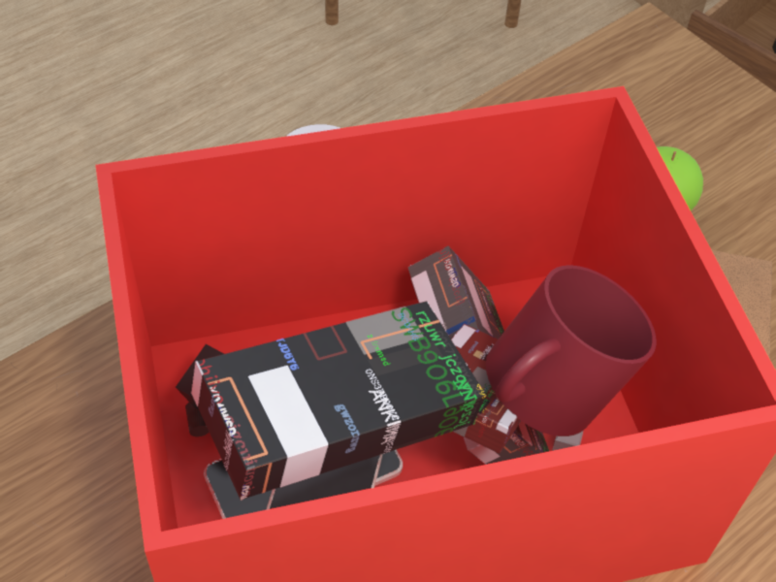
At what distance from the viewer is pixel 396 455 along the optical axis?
90.8 cm

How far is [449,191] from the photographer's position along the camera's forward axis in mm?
905

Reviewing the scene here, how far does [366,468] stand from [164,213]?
251 millimetres

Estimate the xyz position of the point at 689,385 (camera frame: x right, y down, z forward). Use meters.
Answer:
(0.219, 0.069, 0.825)

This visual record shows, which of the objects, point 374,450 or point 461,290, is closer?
point 374,450

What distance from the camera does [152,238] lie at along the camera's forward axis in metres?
0.86

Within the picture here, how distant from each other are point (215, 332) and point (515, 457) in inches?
11.22

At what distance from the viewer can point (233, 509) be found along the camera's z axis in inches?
34.41

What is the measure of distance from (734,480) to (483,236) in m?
0.31

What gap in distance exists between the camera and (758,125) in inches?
45.94

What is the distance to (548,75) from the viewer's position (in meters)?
1.20

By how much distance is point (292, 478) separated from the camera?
28.10 inches

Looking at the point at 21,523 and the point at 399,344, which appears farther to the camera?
the point at 21,523

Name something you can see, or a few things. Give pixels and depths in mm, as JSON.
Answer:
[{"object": "cap", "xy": [195, 421], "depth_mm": 911}, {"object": "box", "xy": [334, 397], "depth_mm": 725}]

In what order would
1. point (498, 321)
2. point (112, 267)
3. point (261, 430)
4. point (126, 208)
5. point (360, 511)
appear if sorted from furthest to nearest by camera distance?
point (498, 321) → point (126, 208) → point (112, 267) → point (261, 430) → point (360, 511)

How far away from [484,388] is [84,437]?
13.30 inches

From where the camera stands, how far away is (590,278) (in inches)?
31.73

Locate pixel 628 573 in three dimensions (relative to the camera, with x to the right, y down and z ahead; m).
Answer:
(0.180, 0.212, 0.851)
